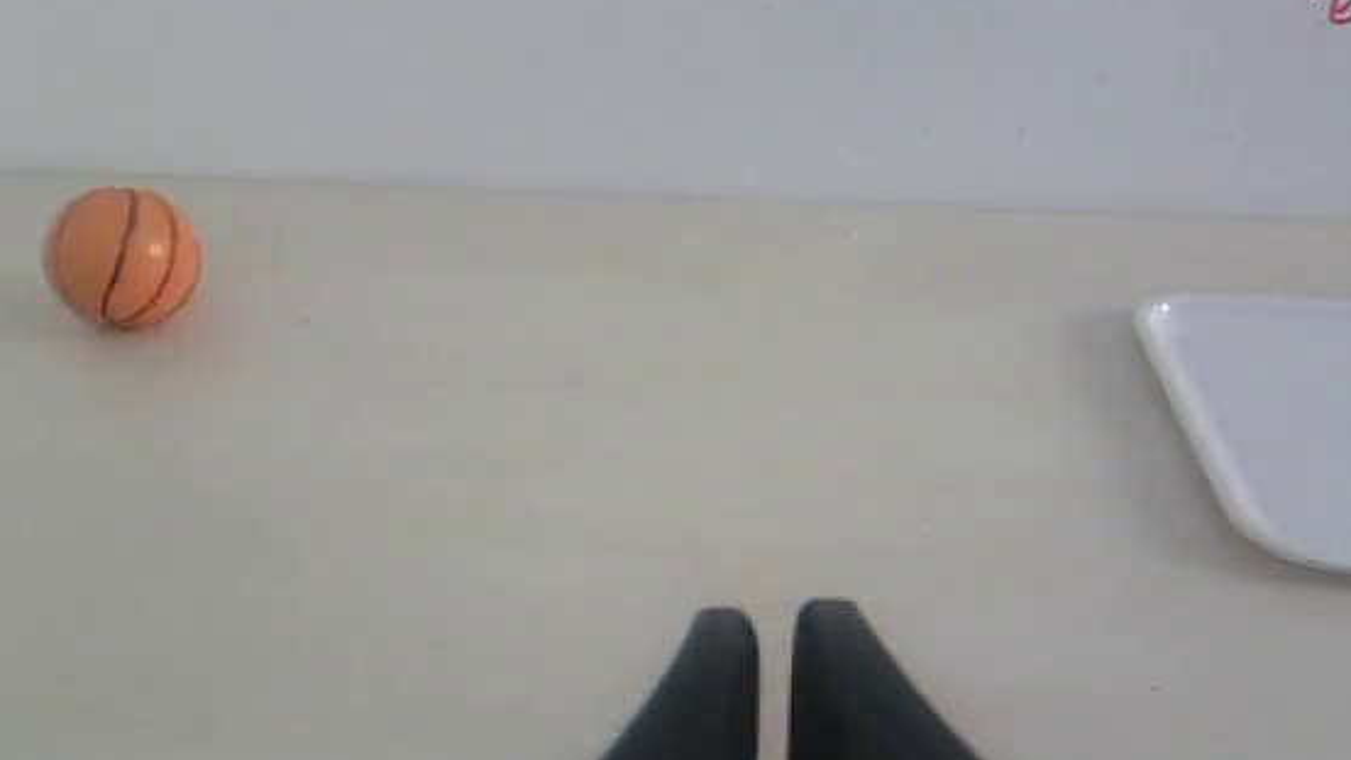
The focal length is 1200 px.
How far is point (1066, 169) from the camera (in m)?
0.684
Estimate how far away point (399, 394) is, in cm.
49.7
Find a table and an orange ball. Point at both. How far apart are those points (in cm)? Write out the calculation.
Table: pixel (609, 453), depth ≈ 46.9 cm
Orange ball: pixel (125, 257), depth ≈ 49.6 cm
Gap in the image plane ≈ 21.5 cm
Depth gap = 49.6 - 46.9 = 2.7 cm
Distance = √(gap in the image plane² + depth gap²) = √(21.5² + 2.7²) = 21.7 cm
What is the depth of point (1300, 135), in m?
0.673
